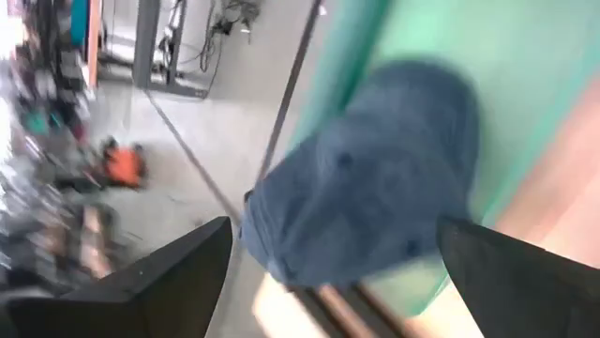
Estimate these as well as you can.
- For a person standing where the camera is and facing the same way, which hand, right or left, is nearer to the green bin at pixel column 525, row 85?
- Right.
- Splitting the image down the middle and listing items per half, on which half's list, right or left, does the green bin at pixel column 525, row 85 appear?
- Right.
